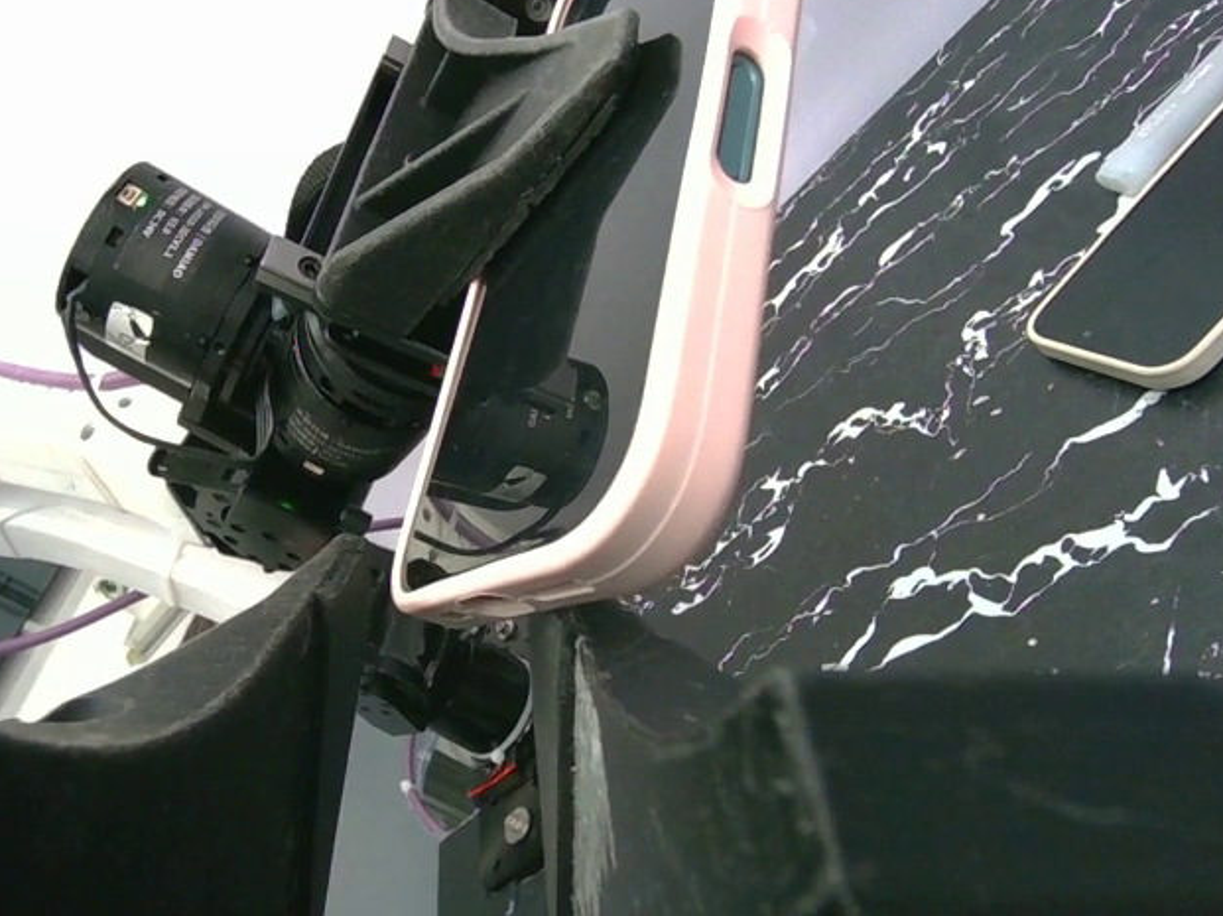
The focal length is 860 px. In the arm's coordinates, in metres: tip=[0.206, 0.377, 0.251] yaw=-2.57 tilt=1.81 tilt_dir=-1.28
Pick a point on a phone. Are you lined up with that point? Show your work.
Phone: pixel (1208, 247)
Where the gripper would land if lowered vertically: below the picture
Error right in the picture ≈ 0.183 m
Error up in the picture ≈ 0.189 m
Picture right, in the arm's axes = (cos(yaw), sin(yaw)) = (cos(-2.57), sin(-2.57)) = (-0.841, -0.541)
Picture up, in the arm's axes = (-sin(yaw), cos(yaw)) = (0.541, -0.841)
Move = error right · picture right + error up · picture up = 0.183 · (-0.841, -0.541) + 0.189 · (0.541, -0.841) = (-0.052, -0.258) m
New position = tip + move = (0.206, 0.377) + (-0.052, -0.258) = (0.154, 0.119) m
Length of the move = √((-0.052)² + (-0.258)²) = 0.263 m
Lined up (within 0.02 m)? 0.263 ≥ 0.02, so no
